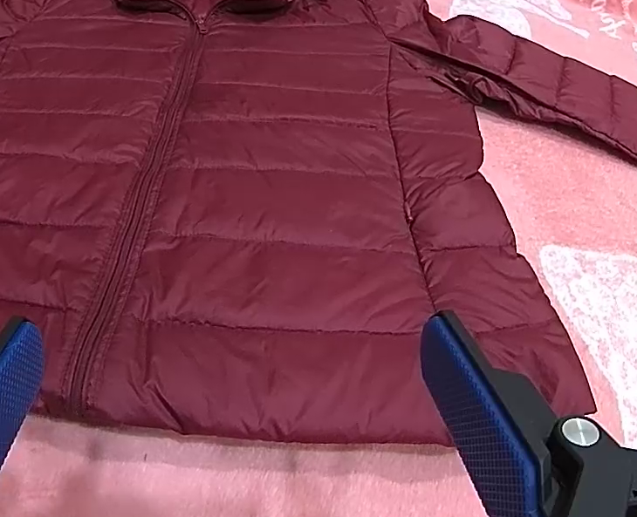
How far apart, point to point, are point (7, 411) and point (206, 8) (m)? Just the number. -> 0.529
How far apart, point to point, are point (510, 412) and point (615, 280) (m)? Just the number. -> 0.331
How far apart, point to point, are point (339, 194) and point (227, 479) (m)? Just the number. -> 0.196
Pick the farther one: point (510, 412) or point (227, 479). -> point (227, 479)
Could you estimate how far point (339, 194) is from the camera (m)? Just the number. -> 0.357
